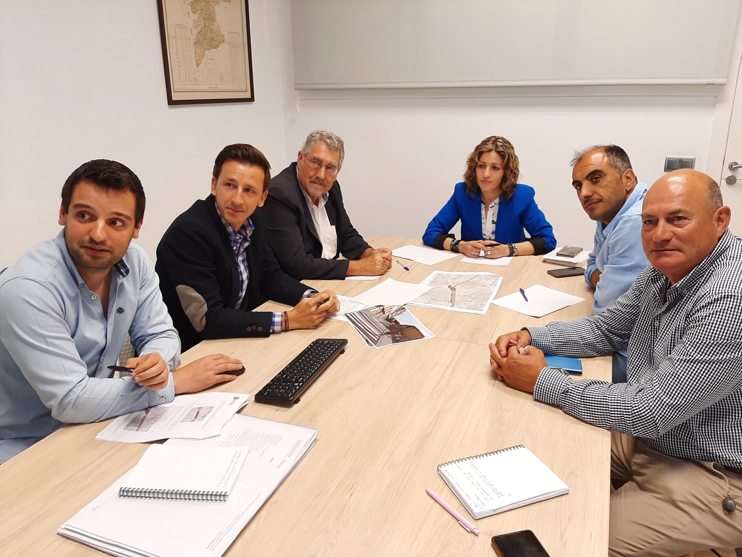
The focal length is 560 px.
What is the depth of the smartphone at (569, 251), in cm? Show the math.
Opposite edges: (555, 255), (583, 249)
Real size parallel to the image plane ≈ 13.2 cm
Apparent size = sqrt((583 - 555)^2 + (255 - 249)^2) = 29 px
Distance = focal length * real size / apparent size = 560 * 13.2 / 29 = 254.9 cm
